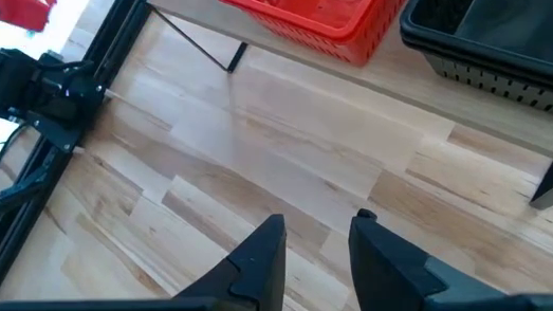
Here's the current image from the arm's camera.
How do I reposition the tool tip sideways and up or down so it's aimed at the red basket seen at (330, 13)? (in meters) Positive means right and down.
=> (+0.023, -0.076)
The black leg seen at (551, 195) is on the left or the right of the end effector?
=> right
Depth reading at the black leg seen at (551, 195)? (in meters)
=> 0.252
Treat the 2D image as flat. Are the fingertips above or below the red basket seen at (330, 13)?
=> below
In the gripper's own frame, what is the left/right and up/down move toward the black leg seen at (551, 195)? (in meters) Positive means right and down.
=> (+0.187, +0.051)
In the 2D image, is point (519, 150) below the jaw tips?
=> no
